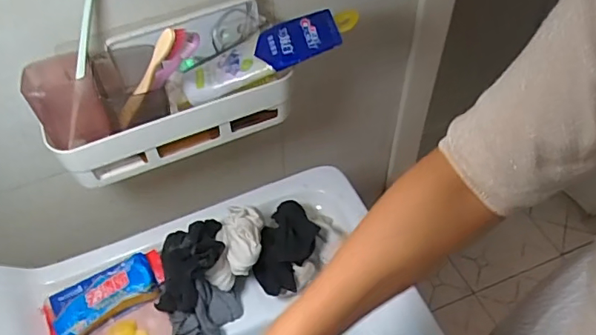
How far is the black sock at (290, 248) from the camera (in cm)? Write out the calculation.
Opposite edges: (304, 208), (266, 293)
Real size ≈ 11.0 cm
Apparent size = sqrt((304 - 266)^2 + (293 - 208)^2) = 93 px
Focal length ≈ 520 px
Distance = focal length * real size / apparent size = 520 * 11.0 / 93 = 61.5 cm
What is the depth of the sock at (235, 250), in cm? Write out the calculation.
Opposite edges: (248, 206), (226, 292)
Real size ≈ 10.2 cm
Apparent size = sqrt((248 - 226)^2 + (292 - 206)^2) = 89 px
Distance = focal length * real size / apparent size = 520 * 10.2 / 89 = 59.6 cm
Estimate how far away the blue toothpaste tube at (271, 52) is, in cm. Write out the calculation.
Opposite edges: (182, 91), (337, 24)
Real size ≈ 17.0 cm
Apparent size = sqrt((337 - 182)^2 + (91 - 24)^2) = 169 px
Distance = focal length * real size / apparent size = 520 * 17.0 / 169 = 52.3 cm
